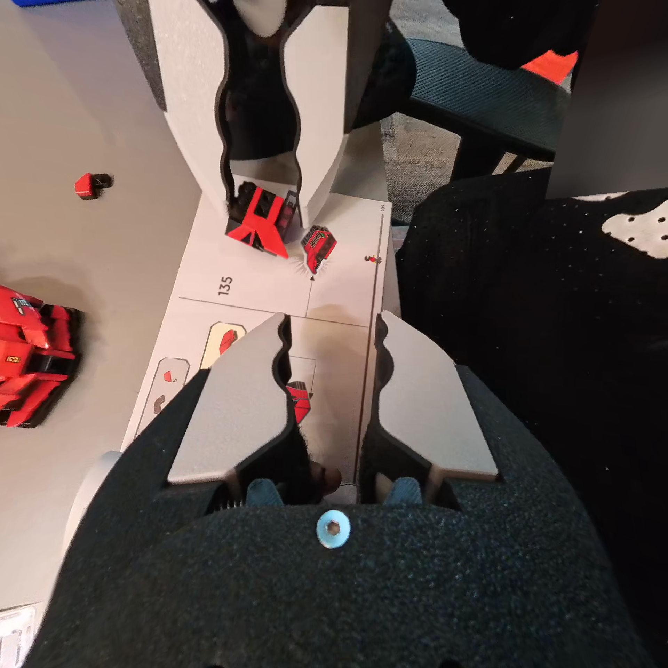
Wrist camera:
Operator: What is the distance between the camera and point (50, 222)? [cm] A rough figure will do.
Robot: About 17 cm.
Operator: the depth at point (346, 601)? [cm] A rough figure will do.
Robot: About 4 cm.
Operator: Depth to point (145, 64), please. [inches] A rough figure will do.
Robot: About 5 in.
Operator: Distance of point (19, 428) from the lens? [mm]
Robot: About 143 mm.
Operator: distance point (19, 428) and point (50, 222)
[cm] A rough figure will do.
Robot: About 12 cm.
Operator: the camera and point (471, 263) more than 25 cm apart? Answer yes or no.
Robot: No.
